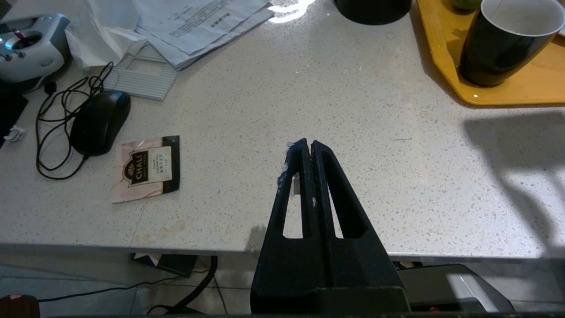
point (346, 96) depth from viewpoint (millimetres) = 427
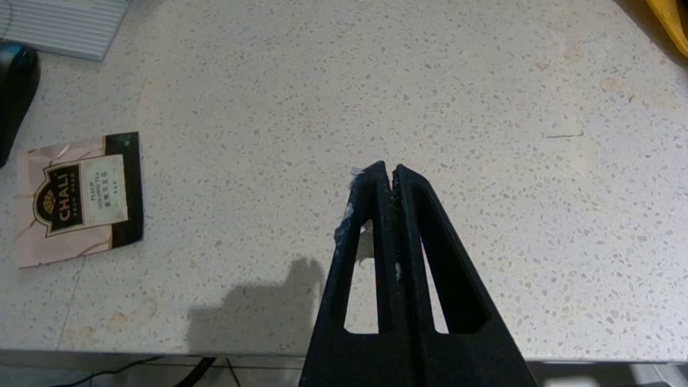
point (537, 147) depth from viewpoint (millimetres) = 345
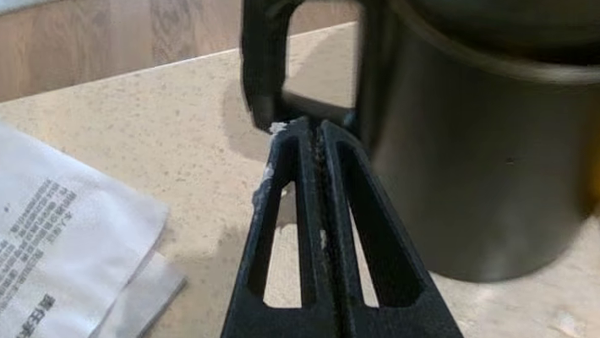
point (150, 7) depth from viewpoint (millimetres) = 1637
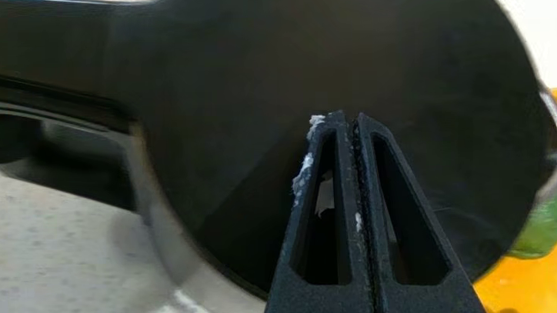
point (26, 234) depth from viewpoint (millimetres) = 287
